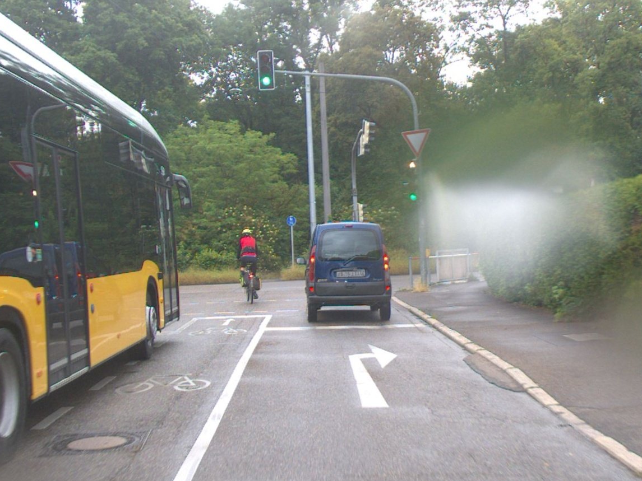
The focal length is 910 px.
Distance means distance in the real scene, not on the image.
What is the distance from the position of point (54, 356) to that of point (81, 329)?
37.0 inches

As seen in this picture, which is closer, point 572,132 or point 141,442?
point 141,442

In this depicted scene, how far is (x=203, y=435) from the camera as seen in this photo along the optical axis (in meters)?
7.32

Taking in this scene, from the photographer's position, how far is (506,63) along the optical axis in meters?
74.9

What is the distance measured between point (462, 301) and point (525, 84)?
55.5m

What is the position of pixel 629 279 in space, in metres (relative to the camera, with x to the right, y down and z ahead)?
(4.41, 0.54, 12.63)

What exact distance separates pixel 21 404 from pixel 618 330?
897 centimetres

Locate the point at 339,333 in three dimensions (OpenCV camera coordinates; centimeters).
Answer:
(31, 147, 1497)

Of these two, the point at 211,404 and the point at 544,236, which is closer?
the point at 211,404

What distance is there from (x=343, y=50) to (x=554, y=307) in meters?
37.7

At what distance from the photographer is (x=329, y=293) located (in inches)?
658

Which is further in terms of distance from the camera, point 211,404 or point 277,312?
point 277,312

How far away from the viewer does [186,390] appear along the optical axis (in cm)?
956

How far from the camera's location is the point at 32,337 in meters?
7.41

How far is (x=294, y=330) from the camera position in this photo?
15734 millimetres

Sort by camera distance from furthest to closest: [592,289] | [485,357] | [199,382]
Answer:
[592,289], [485,357], [199,382]

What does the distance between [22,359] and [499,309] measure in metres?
12.0

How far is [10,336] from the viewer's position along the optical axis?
707 centimetres

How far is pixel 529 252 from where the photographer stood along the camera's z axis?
54.6 ft

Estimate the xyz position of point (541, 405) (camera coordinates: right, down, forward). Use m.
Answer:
(2.08, 1.49, 8.38)

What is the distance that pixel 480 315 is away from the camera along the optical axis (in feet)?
54.8

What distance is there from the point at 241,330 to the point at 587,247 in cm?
616

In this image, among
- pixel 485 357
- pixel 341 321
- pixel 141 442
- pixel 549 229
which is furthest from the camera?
pixel 341 321
